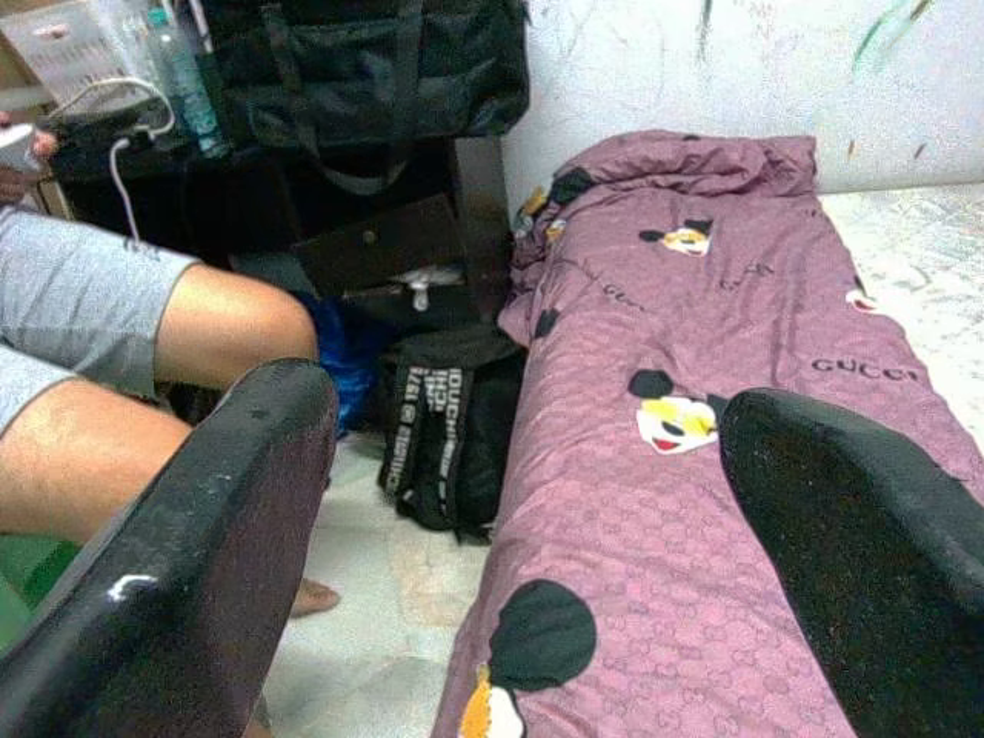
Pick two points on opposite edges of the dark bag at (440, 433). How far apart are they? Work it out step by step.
Actual size ~ 35.9 cm
Opposite edges: (424, 526), (460, 329)
Apparent size = sqrt((460 - 424)**2 + (526 - 329)**2) = 200 px
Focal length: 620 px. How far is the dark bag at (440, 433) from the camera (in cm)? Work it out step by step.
Depth = focal length * actual size / apparent size = 620 * 35.9 / 200 = 111.3 cm
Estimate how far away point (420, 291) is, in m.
1.07
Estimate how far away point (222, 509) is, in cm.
6.2
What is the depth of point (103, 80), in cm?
105.8
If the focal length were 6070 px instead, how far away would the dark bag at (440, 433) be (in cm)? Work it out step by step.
Depth = focal length * actual size / apparent size = 6070 * 35.9 / 200 = 1089.6 cm
